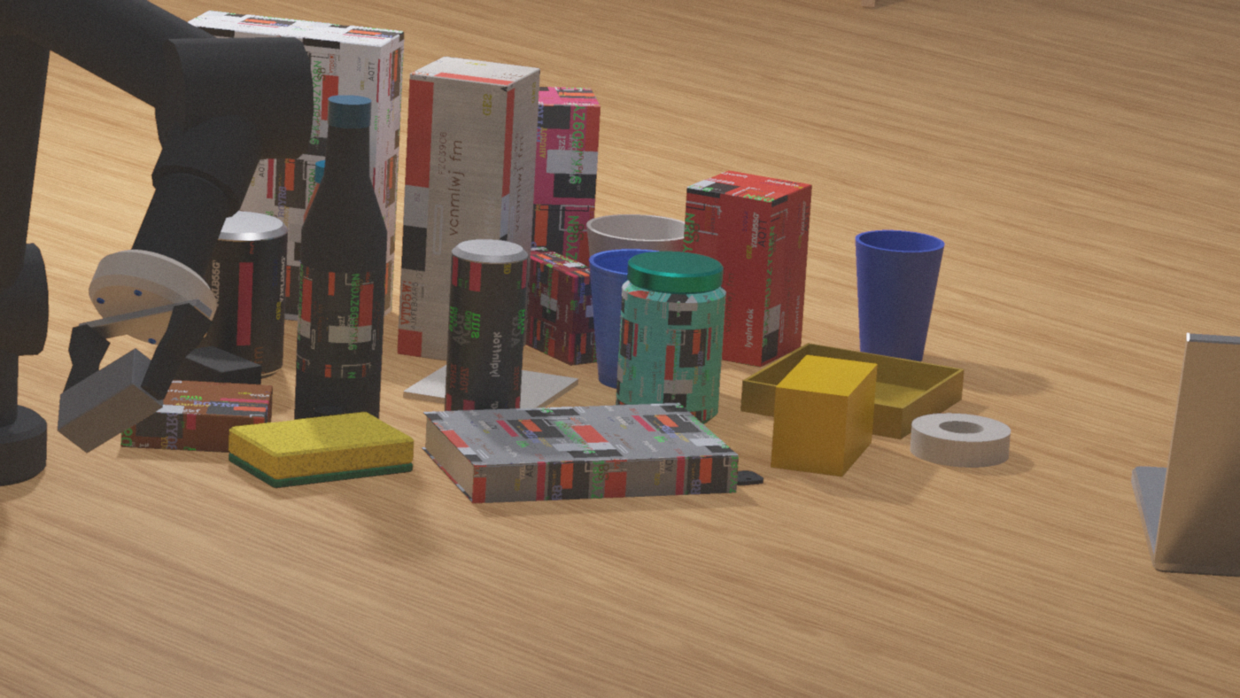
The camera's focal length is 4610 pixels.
Operator: please estimate depth for the surface at <651, 683>
Answer in feet. A rough figure will do.
Robot: 9 feet
Operator: I'm trying to figure out if the surface at <88, 686> or the bottle seen at <342, 275> is closer to the camera. Which?
Robot: The surface at <88, 686>
Operator: In terms of distance from the camera, does the cup seen at <896, 290> exceed the surface at <189, 213>? Return a boolean.
Robot: True
Operator: From the camera, how far is the block seen at <824, 415> (feet)? A rough figure will do.
Robot: 10 feet
